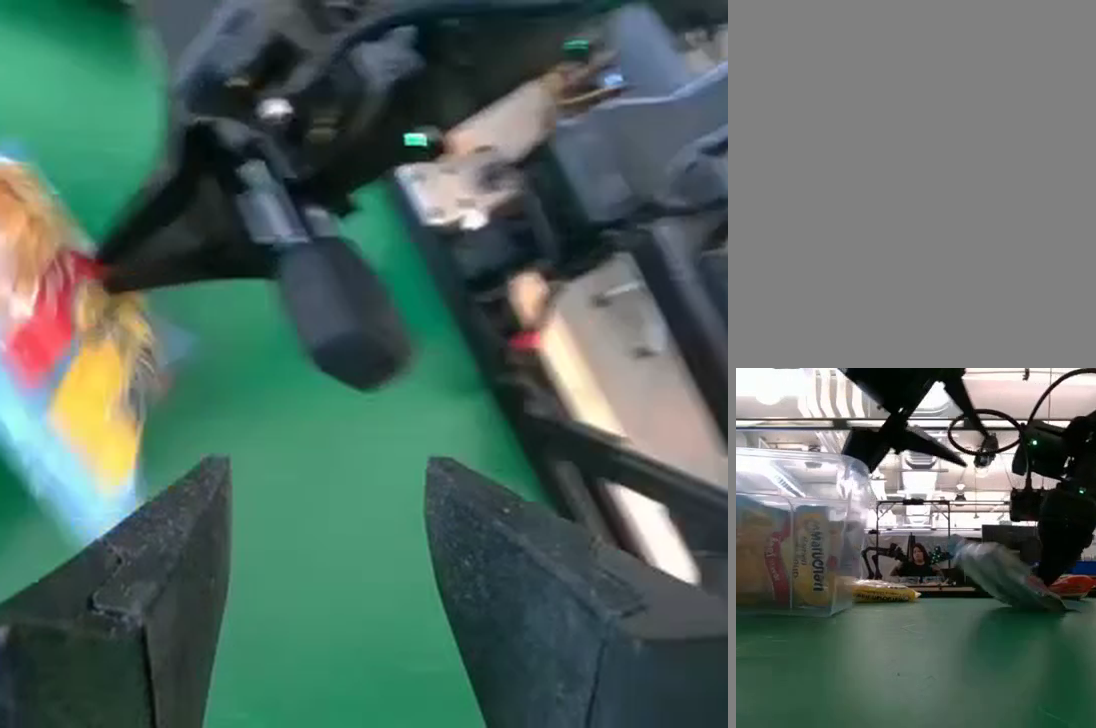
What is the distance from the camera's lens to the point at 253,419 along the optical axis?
1.062 feet

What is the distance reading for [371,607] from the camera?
33.8 centimetres

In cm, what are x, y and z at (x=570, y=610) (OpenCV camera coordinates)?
(2.0, 2.4, 6.6)

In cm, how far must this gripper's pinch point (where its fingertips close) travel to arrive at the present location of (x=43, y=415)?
13.0

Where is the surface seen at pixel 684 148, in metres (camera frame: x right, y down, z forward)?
(0.180, -0.123, 0.402)

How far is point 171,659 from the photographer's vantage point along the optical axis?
0.215ft

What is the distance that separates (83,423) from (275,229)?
0.318 ft

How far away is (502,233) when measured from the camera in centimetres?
48.4

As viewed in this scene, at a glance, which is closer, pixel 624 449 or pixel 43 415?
pixel 43 415

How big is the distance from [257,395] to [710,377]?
69.1 centimetres

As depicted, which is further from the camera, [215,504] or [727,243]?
[727,243]

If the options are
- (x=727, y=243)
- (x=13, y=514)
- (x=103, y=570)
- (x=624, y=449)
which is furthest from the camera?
(x=727, y=243)

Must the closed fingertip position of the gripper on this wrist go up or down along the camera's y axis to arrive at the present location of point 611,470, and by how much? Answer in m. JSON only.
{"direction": "down", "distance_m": 0.055}

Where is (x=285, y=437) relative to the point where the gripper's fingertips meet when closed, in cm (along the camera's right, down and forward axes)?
(-3.5, 1.8, 22.6)

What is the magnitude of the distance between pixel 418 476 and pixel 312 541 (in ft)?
0.33

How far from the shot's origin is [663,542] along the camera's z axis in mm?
599

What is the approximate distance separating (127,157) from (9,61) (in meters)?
0.07

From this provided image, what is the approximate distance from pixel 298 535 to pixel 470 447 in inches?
6.78

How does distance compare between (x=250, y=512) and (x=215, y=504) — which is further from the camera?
(x=250, y=512)

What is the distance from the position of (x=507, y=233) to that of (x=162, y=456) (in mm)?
307

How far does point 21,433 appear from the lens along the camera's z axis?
19.3cm

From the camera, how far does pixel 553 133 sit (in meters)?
0.43

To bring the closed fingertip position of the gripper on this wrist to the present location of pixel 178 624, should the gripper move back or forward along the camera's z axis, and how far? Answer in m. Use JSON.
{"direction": "back", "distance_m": 0.042}

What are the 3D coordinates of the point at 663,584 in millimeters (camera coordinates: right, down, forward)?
(29, 22, 69)

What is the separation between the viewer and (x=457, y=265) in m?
0.50

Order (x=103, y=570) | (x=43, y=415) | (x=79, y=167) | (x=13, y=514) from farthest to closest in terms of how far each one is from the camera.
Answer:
(x=79, y=167) > (x=13, y=514) > (x=43, y=415) > (x=103, y=570)

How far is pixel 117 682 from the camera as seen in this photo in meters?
0.05
